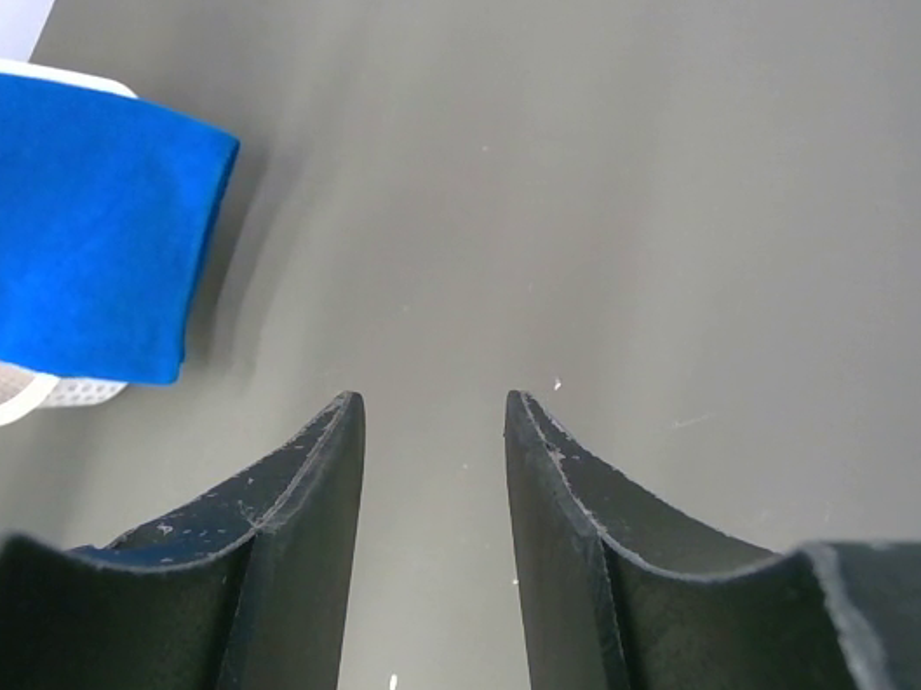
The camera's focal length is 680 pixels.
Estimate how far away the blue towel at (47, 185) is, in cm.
42.7
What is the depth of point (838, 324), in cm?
33.2
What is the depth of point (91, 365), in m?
0.414
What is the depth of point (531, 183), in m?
0.416
